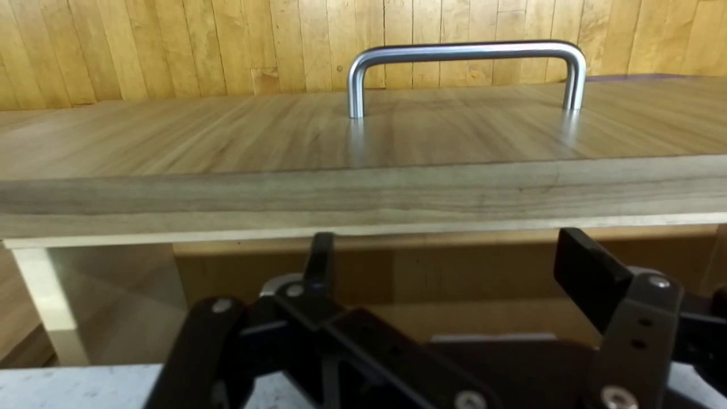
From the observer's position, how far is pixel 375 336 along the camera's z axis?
90mm

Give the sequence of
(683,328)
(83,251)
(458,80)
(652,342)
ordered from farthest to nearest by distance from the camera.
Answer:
(458,80) → (83,251) → (683,328) → (652,342)

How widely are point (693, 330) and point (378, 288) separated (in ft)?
0.635

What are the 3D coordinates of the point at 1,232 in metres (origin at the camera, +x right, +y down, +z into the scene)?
(-0.124, 0.010, 0.142)

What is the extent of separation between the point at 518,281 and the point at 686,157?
0.165 meters

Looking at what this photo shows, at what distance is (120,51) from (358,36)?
486mm

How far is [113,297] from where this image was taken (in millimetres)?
203

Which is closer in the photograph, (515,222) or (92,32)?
(515,222)

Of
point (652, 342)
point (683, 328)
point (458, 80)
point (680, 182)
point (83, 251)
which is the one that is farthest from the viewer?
point (458, 80)

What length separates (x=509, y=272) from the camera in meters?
0.281

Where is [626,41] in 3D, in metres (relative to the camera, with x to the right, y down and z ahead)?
(0.524, -0.328, 0.839)

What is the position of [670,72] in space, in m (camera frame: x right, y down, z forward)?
(0.628, -0.272, 0.861)

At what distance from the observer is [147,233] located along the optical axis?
142 mm

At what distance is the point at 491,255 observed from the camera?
0.277m

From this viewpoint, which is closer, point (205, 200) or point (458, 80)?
point (205, 200)

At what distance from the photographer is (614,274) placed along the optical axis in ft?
0.412

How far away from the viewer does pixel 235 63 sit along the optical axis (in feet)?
2.820

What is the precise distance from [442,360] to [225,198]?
8.9cm

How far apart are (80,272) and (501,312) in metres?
0.250

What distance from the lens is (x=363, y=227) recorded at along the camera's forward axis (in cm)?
14.3

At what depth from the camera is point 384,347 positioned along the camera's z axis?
0.087 m

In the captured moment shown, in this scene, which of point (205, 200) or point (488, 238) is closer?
point (205, 200)

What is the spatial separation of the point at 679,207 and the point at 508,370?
9.5 cm
